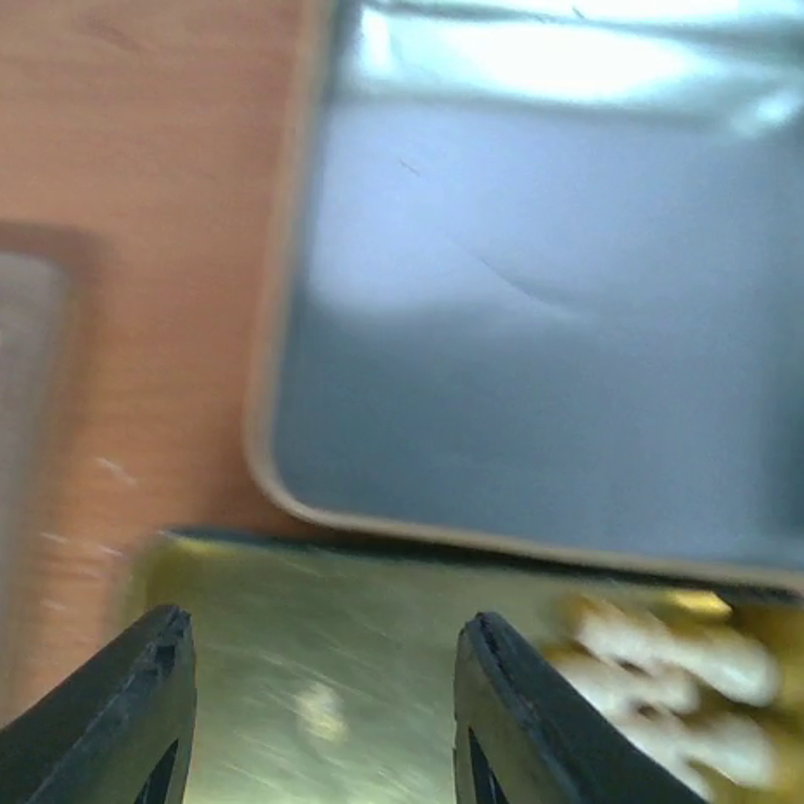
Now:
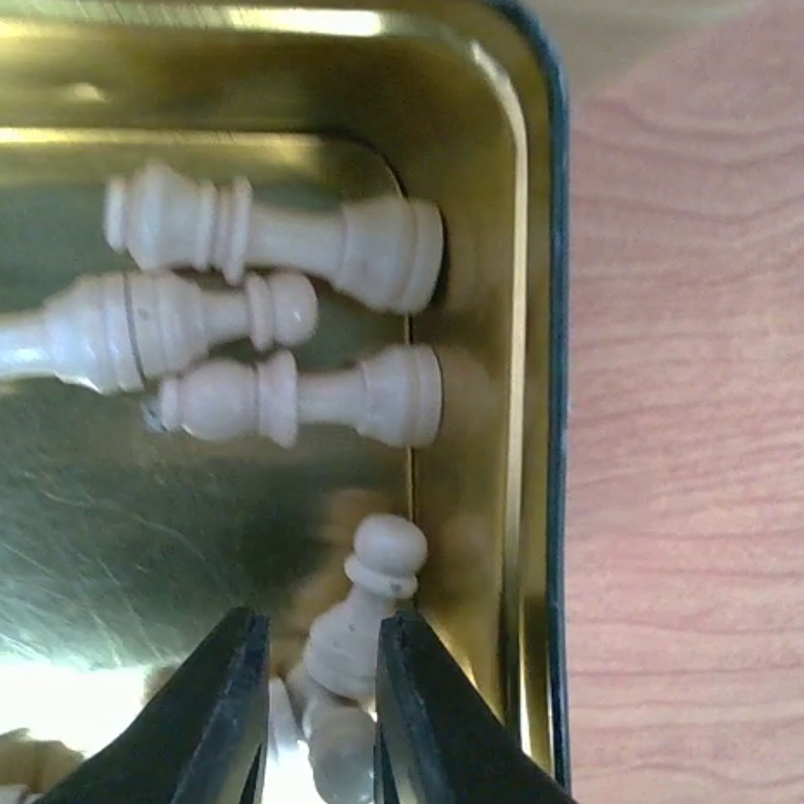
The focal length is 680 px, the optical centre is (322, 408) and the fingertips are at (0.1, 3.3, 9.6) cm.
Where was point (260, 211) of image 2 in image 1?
[668, 639]
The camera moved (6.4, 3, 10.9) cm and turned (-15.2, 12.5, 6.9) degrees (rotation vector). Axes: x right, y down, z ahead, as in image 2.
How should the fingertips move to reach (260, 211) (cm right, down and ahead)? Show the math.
In image 1: (668, 639)
Lens distortion: small
With the camera's turn undone = (668, 639) rotated by (15.2, -12.5, -6.9) degrees = (498, 411)
Shift in x = 498 - 260 = 238 px
Pixels from centre = 498 - 322 = 176 px
Depth = (focal length * move right - pixels from centre * move ahead) / shift = (680 * 6.4 - 176 * 10.9) / 238 = (4352 - 1918.4) / 238 = 2433.6 / 238 = 10.2 cm
Right of the camera = (x - centre x) * depth / focal length = (260 - 322) * 10.2 / 680 = -0.9 cm
Down from the camera = (y - centre y) * depth / focal length = (211 - 408) * 10.2 / 680 = -3.0 cm
From the fingertips = (right, down, depth) - fingertips = (-0.9, -3.0, 10.2) - (0.1, 3.3, 9.6) = (-1.0, -6.3, 0.6) cm
Between the fingers? no
